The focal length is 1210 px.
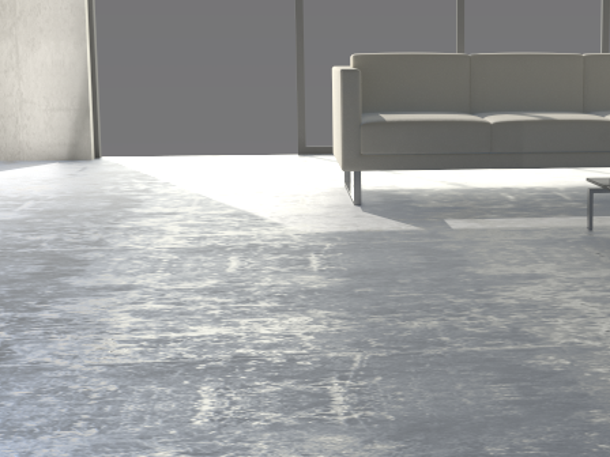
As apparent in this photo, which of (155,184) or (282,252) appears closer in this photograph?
(282,252)

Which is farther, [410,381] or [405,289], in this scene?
[405,289]

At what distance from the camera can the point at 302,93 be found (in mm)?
7729

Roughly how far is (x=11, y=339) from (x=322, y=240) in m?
1.59

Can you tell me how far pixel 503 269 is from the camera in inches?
146

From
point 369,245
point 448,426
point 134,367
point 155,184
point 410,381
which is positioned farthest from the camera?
point 155,184

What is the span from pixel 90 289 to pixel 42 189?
2.61 metres

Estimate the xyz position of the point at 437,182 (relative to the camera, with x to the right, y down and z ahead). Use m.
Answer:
(0.67, -0.23, 6.12)

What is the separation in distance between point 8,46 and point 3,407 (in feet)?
17.7

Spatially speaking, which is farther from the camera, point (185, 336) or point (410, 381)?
point (185, 336)

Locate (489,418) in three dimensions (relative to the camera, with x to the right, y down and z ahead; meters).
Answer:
(0.34, 0.35, 2.23)

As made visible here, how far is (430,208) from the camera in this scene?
5.14 meters

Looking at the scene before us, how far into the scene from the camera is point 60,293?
351 cm

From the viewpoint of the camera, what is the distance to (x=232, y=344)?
285 cm

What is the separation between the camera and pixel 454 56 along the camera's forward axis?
5.78m

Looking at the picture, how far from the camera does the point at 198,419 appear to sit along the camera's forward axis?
2286 millimetres

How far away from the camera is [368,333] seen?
115 inches

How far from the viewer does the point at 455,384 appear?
2460 millimetres

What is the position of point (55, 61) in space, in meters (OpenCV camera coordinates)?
(-1.48, -1.00, 7.51)

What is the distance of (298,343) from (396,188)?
3.13 metres

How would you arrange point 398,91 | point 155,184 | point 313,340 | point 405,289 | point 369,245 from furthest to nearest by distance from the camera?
1. point 155,184
2. point 398,91
3. point 369,245
4. point 405,289
5. point 313,340

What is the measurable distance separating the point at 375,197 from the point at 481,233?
1.16 m

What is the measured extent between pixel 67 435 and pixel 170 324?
872mm
